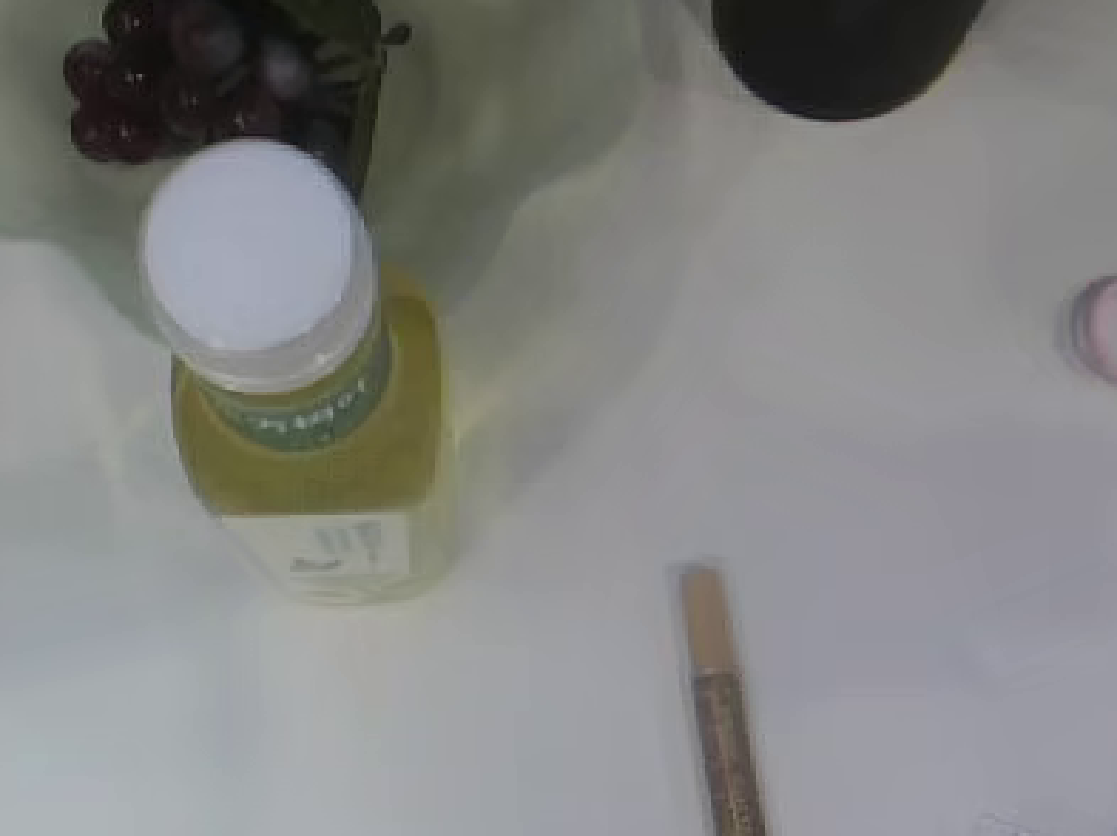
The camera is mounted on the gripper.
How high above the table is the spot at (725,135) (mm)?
0
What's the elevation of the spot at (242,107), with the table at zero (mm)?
64
